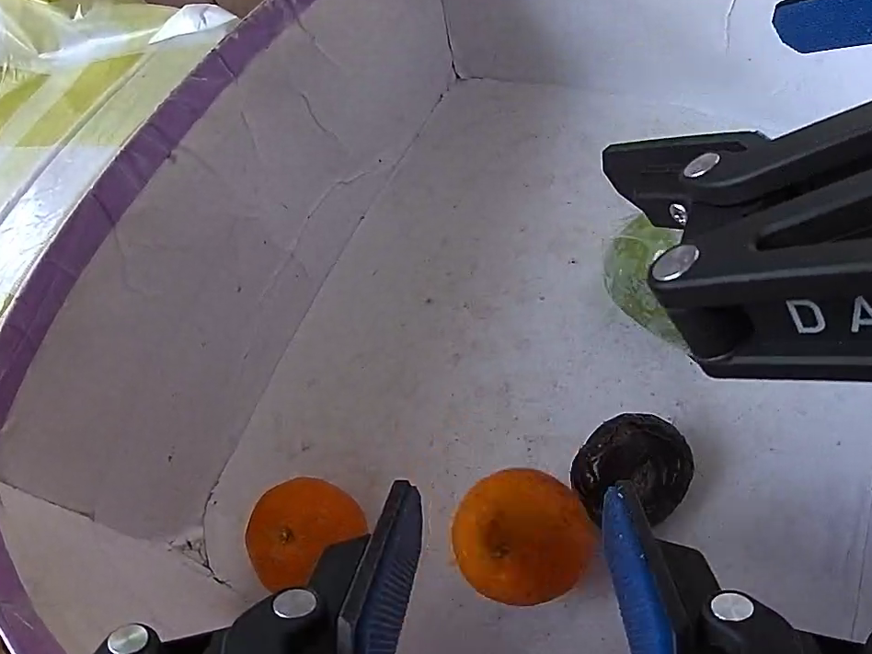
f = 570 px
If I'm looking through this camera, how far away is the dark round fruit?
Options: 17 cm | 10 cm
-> 17 cm
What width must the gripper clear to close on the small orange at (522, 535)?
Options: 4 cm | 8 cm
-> 4 cm
